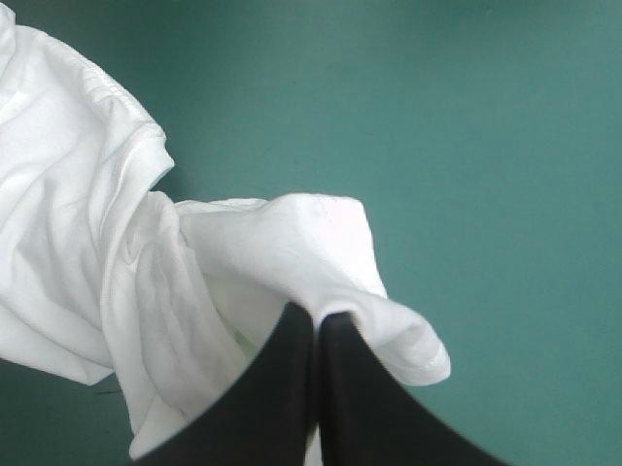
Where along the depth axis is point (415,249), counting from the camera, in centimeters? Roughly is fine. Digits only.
36

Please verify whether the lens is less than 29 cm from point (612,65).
No

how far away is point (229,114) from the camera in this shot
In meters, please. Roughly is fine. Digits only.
0.35

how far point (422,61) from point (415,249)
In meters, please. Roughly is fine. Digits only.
0.15

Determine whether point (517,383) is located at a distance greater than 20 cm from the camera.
Yes

